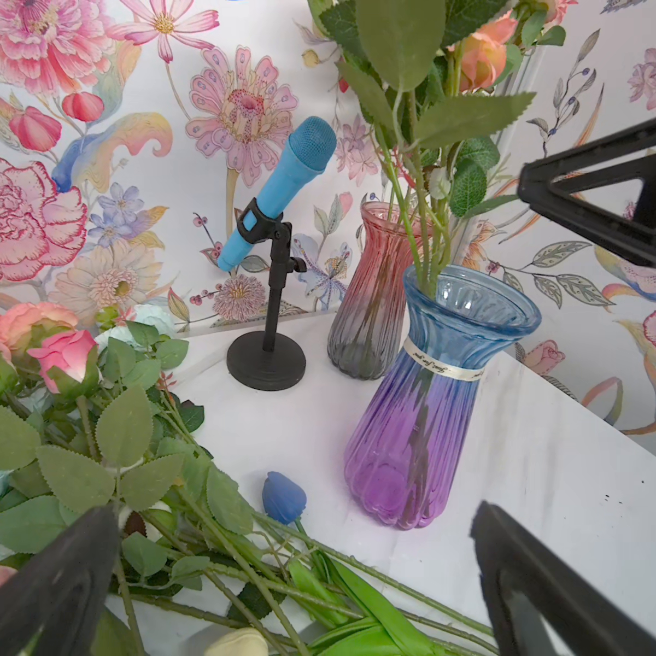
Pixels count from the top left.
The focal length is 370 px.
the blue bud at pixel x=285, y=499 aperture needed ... 1.5 in
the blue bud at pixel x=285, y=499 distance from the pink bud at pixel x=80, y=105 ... 16.8 in
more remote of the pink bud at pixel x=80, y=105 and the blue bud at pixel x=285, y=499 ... the pink bud
